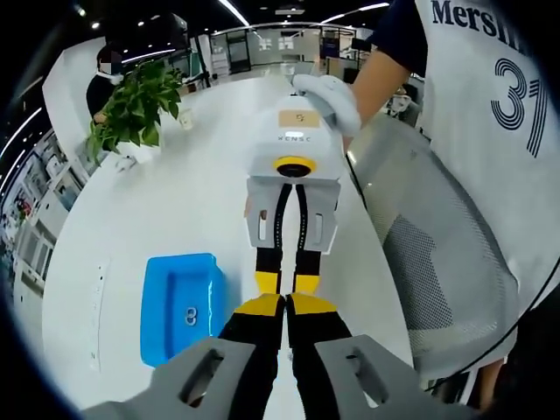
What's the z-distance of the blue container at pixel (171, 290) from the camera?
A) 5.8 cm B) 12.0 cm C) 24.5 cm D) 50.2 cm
C
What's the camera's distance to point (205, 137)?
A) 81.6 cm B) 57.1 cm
B
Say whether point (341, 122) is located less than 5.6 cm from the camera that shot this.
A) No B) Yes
A
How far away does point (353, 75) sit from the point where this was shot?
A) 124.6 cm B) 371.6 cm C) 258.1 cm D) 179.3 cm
B
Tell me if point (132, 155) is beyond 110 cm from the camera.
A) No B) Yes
A
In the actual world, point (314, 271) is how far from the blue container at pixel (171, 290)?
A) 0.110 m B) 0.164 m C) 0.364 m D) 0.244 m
D
